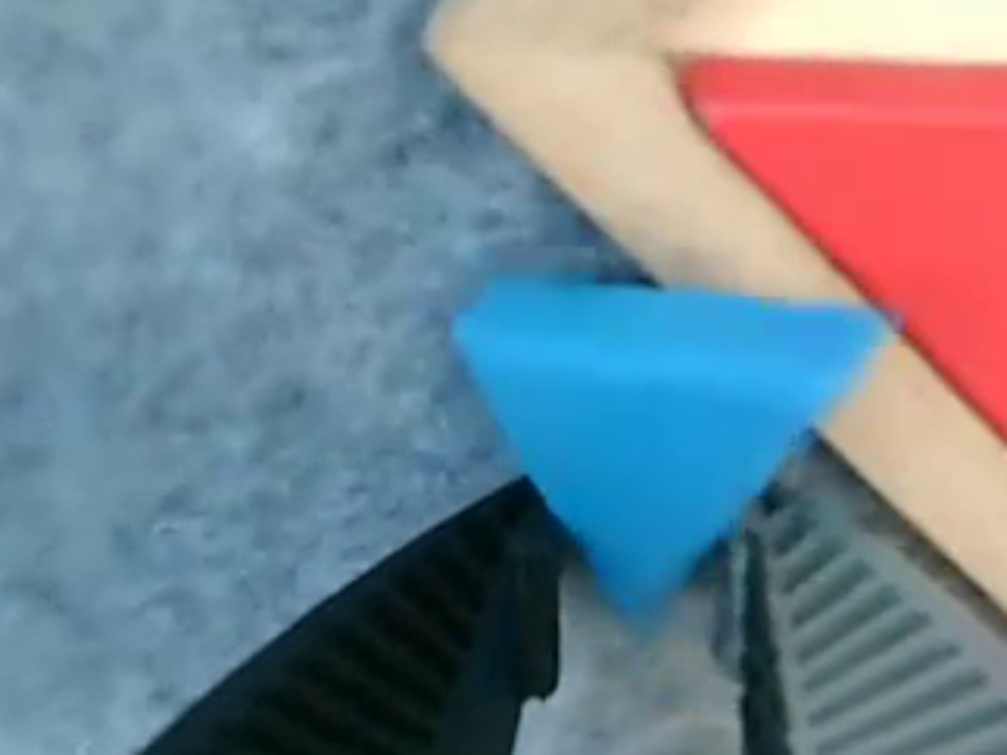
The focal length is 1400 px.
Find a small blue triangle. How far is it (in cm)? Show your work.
Position in the image: (650, 407)
Endpoints: (537, 281), (769, 480)
Apparent span = √((769 − 537)² + (480 − 281)²) = 306 px
Physical span ≈ 2.2 cm
Distance = focal length × physical span ÷ apparent span = 1400 × 2.2 ÷ 306 = 10.1 cm
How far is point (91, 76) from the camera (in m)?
0.096
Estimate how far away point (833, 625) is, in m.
0.101
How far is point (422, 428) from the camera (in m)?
0.113
